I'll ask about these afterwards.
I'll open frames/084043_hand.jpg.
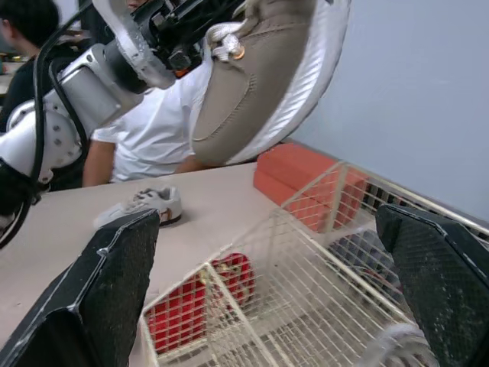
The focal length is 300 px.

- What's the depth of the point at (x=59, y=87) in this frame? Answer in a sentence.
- The point at (x=59, y=87) sits about 22.3 cm away.
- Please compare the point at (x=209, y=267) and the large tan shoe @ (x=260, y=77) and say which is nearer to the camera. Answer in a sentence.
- The large tan shoe @ (x=260, y=77) is closest.
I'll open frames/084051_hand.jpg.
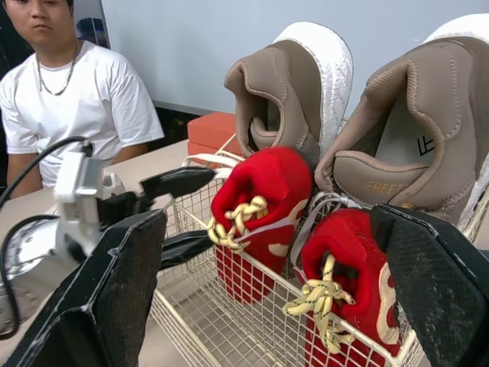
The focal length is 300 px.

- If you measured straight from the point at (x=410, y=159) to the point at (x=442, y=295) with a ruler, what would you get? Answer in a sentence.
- My estimate is 18.0 cm.
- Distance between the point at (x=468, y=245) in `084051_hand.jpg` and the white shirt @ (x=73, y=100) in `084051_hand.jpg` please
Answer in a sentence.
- They're about 101.7 cm apart.
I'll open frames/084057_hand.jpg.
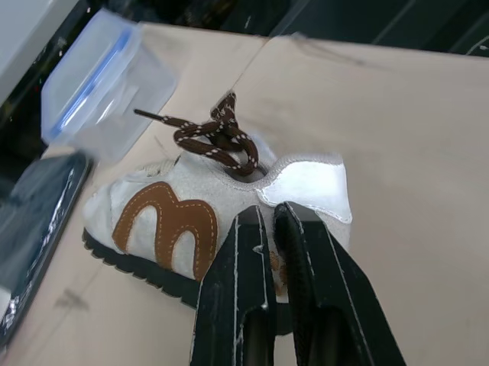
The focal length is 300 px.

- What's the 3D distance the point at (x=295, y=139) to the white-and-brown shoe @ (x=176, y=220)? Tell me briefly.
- 10.1 cm or so.
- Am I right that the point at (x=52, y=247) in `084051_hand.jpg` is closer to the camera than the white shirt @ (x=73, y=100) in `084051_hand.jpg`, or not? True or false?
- True
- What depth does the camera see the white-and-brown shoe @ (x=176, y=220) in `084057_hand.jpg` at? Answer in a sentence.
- It's roughly 12.4 cm from the lens.
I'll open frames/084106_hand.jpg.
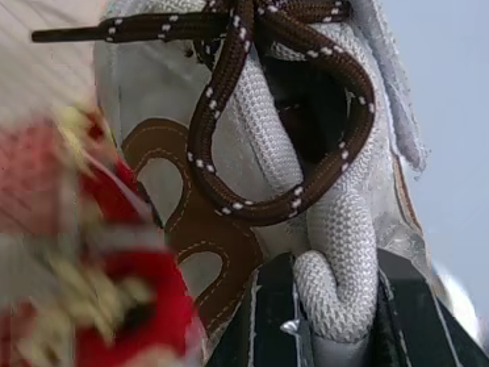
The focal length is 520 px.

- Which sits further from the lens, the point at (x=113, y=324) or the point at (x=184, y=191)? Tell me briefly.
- Looks like the point at (x=113, y=324).
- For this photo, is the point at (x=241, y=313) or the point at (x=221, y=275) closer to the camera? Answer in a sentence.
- It's the point at (x=241, y=313).
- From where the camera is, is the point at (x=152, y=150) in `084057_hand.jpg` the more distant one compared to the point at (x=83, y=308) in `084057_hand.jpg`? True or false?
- True
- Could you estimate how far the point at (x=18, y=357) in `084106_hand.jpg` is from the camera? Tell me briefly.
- 22.4 cm from the camera.
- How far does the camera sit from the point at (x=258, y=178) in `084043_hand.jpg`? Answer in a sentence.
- Its depth is about 70.8 cm.
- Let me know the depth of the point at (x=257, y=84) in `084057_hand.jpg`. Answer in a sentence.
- The camera is 23.5 cm from the point at (x=257, y=84) in `084057_hand.jpg`.
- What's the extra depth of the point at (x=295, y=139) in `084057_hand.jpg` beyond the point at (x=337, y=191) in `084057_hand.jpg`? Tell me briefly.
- 8.2 cm behind.
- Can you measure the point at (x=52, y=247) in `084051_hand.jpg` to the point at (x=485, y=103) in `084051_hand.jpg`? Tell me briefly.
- Looks like 30.4 cm.
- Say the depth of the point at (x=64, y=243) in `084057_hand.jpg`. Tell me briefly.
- Maybe 30.2 cm.
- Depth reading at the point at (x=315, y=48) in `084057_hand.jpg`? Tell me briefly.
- About 21.7 cm from the camera.
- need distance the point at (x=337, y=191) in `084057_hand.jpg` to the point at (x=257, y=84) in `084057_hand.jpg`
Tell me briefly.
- Roughly 15.2 cm in a straight line.
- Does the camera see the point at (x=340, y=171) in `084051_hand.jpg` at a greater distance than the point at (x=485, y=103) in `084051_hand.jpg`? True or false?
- True
